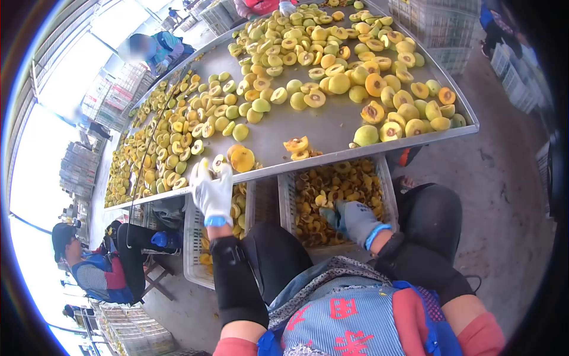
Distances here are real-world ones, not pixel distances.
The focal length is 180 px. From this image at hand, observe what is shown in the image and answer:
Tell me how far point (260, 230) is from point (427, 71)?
73.9cm

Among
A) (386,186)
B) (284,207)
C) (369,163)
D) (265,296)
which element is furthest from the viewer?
(369,163)

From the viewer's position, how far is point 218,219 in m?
0.343

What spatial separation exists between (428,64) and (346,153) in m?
0.479

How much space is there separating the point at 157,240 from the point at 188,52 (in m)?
1.603

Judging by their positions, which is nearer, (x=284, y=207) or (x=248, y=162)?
(x=248, y=162)

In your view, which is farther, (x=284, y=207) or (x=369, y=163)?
(x=369, y=163)

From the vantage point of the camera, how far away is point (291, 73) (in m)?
0.631

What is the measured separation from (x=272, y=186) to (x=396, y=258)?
2.035 feet

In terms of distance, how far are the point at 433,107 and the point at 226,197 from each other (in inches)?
20.97

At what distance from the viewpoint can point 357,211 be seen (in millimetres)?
356

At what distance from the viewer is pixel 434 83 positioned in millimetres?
357

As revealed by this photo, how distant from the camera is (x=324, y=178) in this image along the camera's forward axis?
676 mm

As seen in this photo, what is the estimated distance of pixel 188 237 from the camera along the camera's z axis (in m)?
0.719

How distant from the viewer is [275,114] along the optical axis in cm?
57.5

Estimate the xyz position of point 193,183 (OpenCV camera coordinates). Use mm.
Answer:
(-214, 19, 397)

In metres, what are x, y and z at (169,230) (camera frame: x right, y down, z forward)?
(-0.760, 0.365, 0.995)

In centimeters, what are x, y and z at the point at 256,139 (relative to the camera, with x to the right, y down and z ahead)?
(-8.5, -11.1, 56.1)

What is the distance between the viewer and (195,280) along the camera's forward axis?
2.095 ft

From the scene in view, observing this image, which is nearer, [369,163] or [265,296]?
[265,296]

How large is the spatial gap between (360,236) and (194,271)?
759mm

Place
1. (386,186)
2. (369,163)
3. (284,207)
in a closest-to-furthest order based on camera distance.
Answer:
(386,186) < (284,207) < (369,163)

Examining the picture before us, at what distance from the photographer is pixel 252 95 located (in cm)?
61.1
